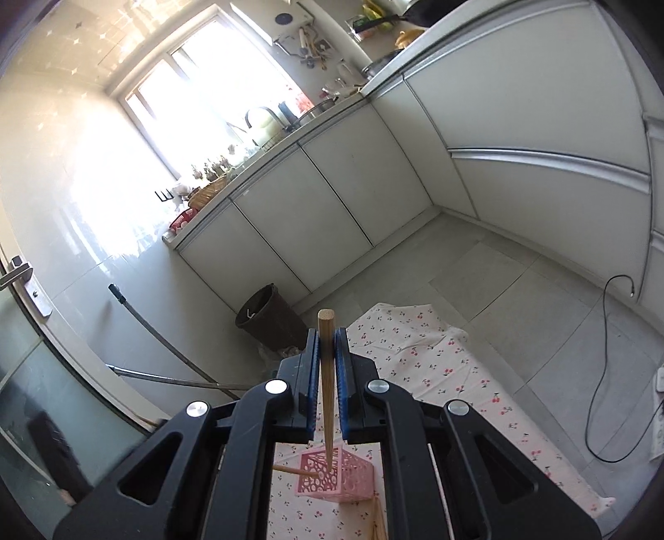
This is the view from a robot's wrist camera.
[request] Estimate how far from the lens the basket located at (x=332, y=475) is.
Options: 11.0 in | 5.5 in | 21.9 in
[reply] 11.0 in
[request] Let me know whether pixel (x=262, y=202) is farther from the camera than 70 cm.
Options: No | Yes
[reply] Yes
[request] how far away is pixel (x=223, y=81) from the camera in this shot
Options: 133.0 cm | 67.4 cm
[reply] 133.0 cm
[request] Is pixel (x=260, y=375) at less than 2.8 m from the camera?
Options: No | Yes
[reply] Yes
